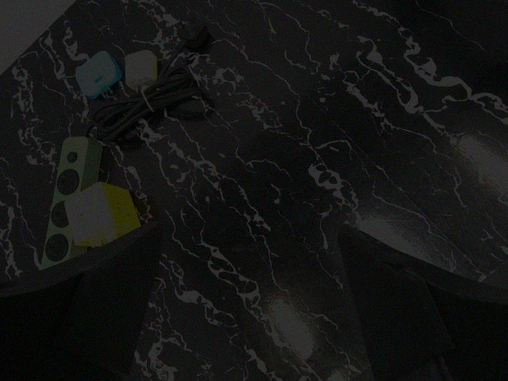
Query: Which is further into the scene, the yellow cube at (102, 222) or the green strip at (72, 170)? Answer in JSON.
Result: {"result": "green strip"}
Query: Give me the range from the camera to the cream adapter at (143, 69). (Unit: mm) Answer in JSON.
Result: {"result_mm": 430}
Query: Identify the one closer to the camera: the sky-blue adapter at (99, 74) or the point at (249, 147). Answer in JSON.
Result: {"result": "point at (249, 147)"}
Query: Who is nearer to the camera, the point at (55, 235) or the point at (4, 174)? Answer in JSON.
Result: {"result": "point at (55, 235)"}
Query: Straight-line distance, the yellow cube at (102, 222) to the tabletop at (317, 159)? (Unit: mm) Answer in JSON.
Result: {"result_mm": 264}
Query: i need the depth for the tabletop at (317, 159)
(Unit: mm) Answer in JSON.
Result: {"result_mm": 367}
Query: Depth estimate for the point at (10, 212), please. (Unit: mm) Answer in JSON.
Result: {"result_mm": 481}
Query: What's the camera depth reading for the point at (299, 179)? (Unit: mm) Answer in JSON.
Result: {"result_mm": 368}
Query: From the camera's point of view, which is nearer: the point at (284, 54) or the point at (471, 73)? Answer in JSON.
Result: {"result": "point at (471, 73)"}
